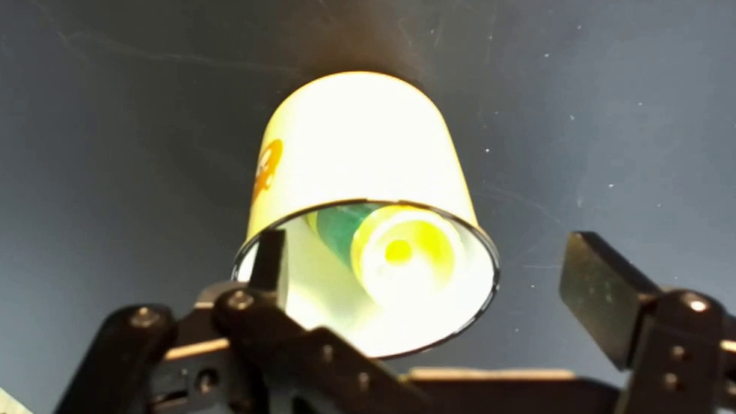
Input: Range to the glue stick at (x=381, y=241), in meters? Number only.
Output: 0.163
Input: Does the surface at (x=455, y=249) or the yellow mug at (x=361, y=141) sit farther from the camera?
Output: yellow mug at (x=361, y=141)
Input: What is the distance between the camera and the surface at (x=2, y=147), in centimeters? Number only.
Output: 25.6
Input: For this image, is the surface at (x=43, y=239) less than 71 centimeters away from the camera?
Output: yes
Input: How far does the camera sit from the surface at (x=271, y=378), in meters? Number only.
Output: 0.097
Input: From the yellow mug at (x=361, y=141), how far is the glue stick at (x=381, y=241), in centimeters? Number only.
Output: 4.7
